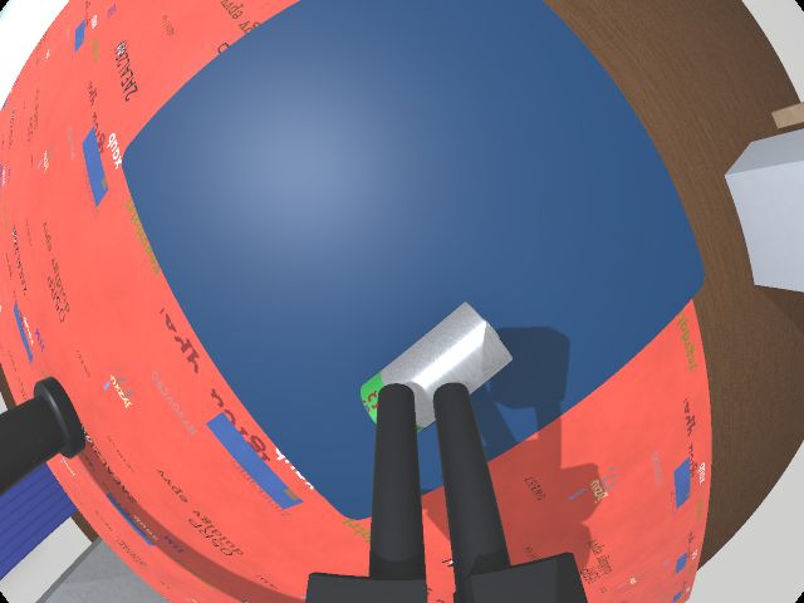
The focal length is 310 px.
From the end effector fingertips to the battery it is 16 millimetres.
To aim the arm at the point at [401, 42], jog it 7 millimetres to the left and 150 millimetres up.
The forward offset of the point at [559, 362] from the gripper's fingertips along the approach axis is 35 millimetres.
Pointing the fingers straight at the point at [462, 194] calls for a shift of 22 millimetres to the right and 64 millimetres up.
